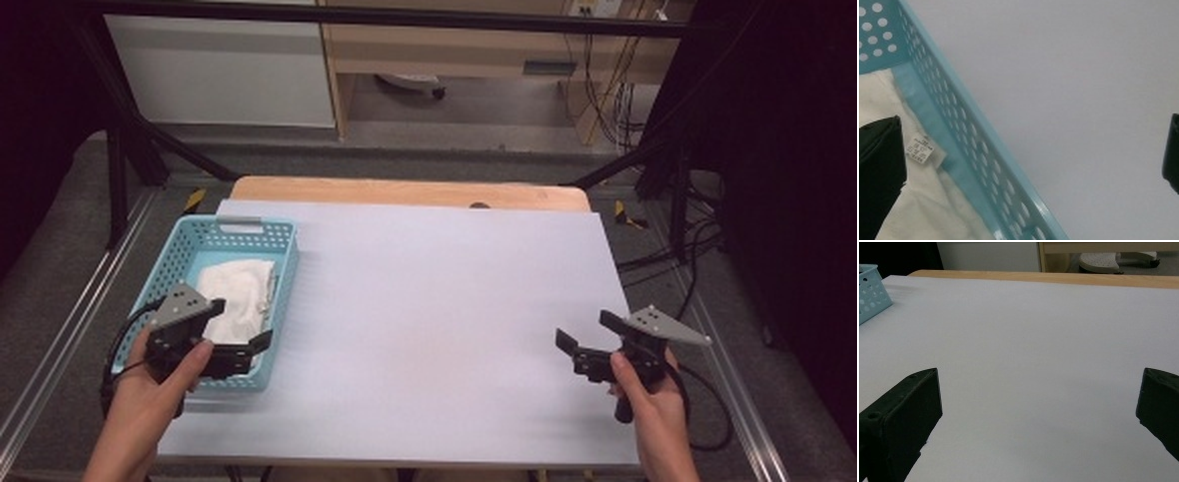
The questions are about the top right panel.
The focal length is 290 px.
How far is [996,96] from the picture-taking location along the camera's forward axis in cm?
29.3

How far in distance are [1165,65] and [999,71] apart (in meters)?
0.188

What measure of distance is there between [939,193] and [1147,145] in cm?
18.7

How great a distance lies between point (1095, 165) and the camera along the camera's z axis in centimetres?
25.4

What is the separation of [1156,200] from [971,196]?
14.8 centimetres

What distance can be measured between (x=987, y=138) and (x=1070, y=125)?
0.414 feet

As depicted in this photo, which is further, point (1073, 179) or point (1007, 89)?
point (1007, 89)

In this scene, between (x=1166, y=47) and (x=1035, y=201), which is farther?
(x=1166, y=47)

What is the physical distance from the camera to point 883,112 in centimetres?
22.8

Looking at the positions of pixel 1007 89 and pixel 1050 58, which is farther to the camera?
pixel 1050 58

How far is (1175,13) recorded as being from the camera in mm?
397

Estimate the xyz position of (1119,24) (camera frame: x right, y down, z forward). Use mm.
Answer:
(129, -123, 376)

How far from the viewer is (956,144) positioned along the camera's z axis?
251 millimetres

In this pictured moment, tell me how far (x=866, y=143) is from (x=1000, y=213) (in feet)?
0.493

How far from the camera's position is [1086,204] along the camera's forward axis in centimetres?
23.4

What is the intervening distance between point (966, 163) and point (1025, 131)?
0.204 ft

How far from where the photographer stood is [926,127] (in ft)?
0.864

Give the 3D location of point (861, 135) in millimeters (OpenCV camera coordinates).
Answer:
(-44, 4, 78)

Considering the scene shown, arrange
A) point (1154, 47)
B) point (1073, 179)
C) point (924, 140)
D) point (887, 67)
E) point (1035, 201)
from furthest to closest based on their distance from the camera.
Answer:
1. point (1154, 47)
2. point (887, 67)
3. point (1073, 179)
4. point (924, 140)
5. point (1035, 201)

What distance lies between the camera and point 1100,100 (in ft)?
0.979

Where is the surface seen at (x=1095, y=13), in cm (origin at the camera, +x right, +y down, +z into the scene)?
(10.1, -14.1, 38.6)

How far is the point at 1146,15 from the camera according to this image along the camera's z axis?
39.1cm

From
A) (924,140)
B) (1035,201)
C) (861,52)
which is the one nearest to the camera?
(1035,201)
